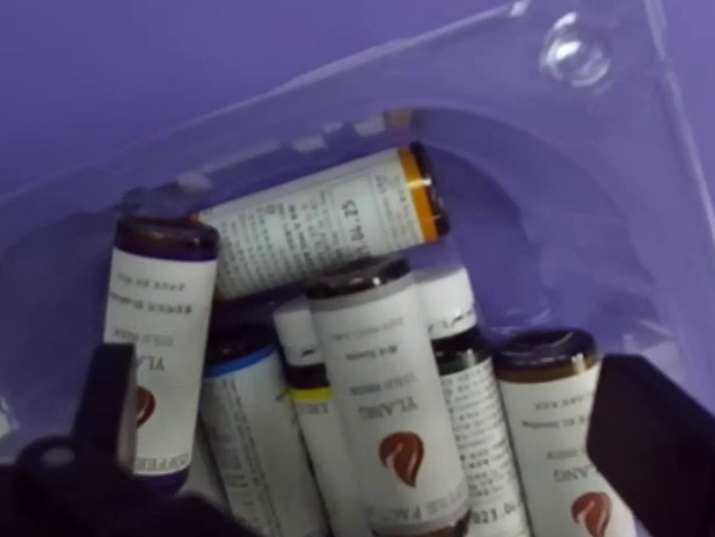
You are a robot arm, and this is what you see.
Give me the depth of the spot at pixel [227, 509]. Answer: About 21.2 centimeters.
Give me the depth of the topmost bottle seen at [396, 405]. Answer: Approximately 18.8 centimeters.
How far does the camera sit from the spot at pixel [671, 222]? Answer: Approximately 16.9 centimeters.
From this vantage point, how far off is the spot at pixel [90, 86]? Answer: Looks like 21.8 centimeters.
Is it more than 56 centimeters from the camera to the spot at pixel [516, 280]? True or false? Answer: False
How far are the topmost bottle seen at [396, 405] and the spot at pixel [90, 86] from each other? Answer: Approximately 11.5 centimeters.
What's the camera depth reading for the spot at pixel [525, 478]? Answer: I'd say 21.6 centimeters.
